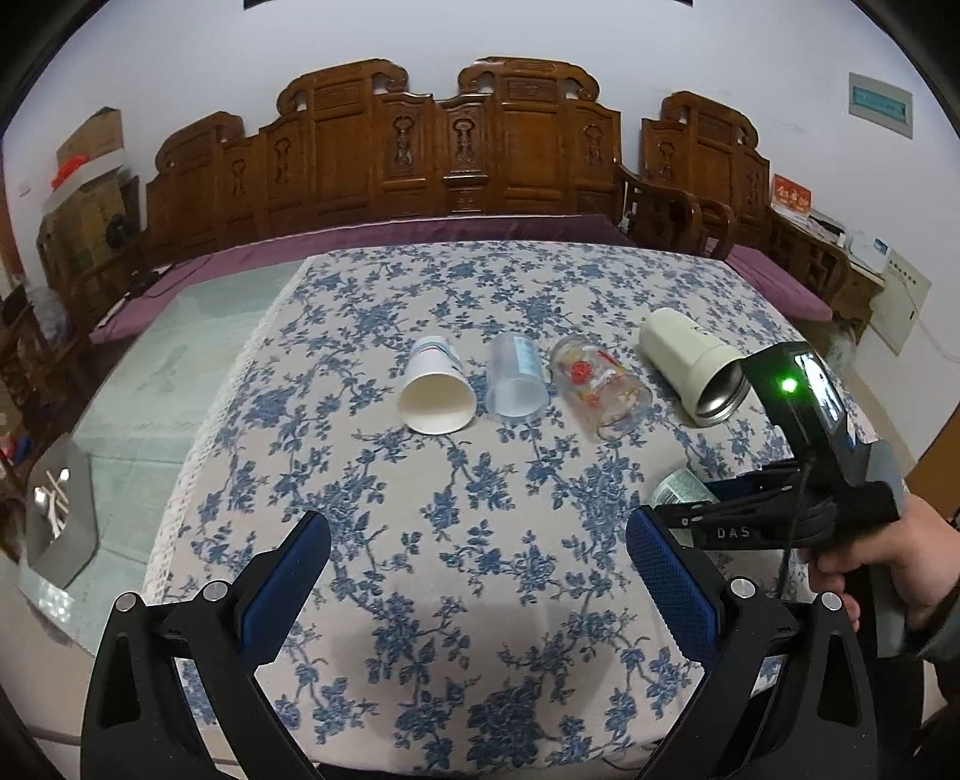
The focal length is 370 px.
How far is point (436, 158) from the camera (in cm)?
110.8
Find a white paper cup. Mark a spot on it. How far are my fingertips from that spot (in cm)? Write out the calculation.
Where the fingertips would meet: at (478, 504), depth ~ 13.1 cm
White paper cup: at (438, 399), depth ~ 32.8 cm
Forward = object depth - fingertip depth = 32.8 - 13.1 = 19.7 cm
Right of the fingertips ~ -3.6 cm
Down from the fingertips ~ -4.3 cm
Distance = sqrt(forward**2 + right**2 + down**2) = sqrt(19.7**2 + (-3.6)**2 + (-4.3)**2) = 20.5 cm
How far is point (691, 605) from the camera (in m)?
0.07
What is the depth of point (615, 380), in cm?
31.5
